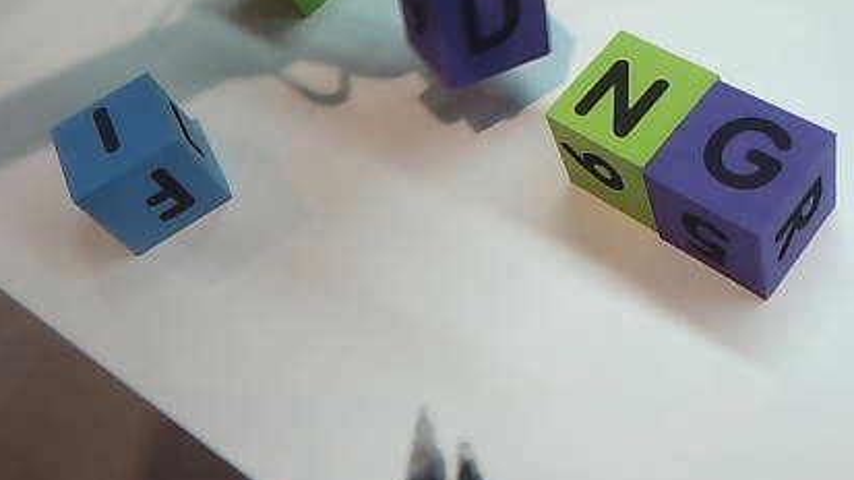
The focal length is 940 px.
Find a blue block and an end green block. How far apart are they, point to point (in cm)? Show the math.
Blue block: at (139, 164), depth ≈ 41.4 cm
End green block: at (635, 94), depth ≈ 36.7 cm
Gap in the image plane ≈ 21.5 cm
Depth gap = 41.4 - 36.7 = 4.7 cm
Total distance = √(gap in the image plane² + depth gap²) = √(21.5² + 4.7²) = 22.0 cm
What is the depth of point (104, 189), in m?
0.411
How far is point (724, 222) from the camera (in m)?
0.328
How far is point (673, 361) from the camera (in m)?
0.352
